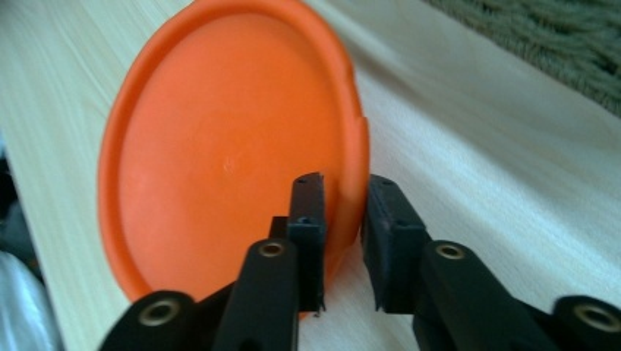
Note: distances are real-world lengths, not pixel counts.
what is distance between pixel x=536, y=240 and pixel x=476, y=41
8.7 cm

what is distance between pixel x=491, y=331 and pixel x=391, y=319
7.7 cm

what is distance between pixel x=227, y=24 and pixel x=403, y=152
11.3 cm

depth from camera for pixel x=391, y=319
11.7 cm

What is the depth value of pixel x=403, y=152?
13.5 cm

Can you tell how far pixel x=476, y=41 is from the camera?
13.9 cm

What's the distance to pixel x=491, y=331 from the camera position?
4.7 cm

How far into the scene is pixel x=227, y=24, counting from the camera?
16.6 cm

